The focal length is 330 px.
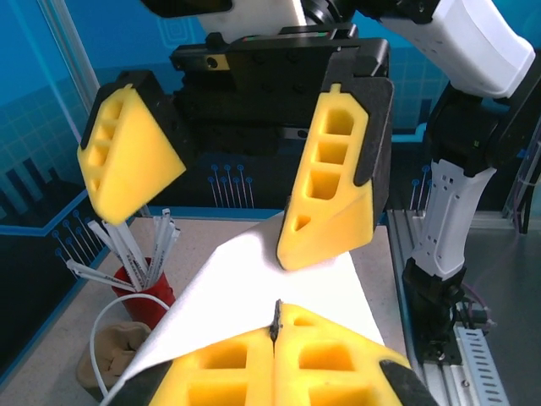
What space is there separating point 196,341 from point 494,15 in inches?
13.55

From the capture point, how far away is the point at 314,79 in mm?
142

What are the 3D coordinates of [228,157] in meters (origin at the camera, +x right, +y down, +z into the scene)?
(-0.110, -0.118, 0.872)

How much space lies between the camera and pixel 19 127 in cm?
64.7

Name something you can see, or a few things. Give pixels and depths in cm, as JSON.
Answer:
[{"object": "white paper sheet", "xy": [254, 279], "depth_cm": 10.0}]

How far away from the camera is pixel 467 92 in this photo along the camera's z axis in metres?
0.358

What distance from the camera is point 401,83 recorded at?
689 mm

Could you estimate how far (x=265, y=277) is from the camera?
0.102 m

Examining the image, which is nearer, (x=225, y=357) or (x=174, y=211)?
(x=225, y=357)

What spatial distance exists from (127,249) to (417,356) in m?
0.559

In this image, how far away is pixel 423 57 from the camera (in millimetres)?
652

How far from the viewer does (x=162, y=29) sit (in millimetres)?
701

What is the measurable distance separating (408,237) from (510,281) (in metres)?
0.214

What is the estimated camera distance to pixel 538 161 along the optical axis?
67.5 centimetres

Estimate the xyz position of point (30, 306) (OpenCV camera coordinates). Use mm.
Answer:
(-499, 216, 677)

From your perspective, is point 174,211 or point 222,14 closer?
point 222,14

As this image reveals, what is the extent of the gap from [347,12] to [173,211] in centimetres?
87.5

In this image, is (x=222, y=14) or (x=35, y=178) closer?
(x=222, y=14)
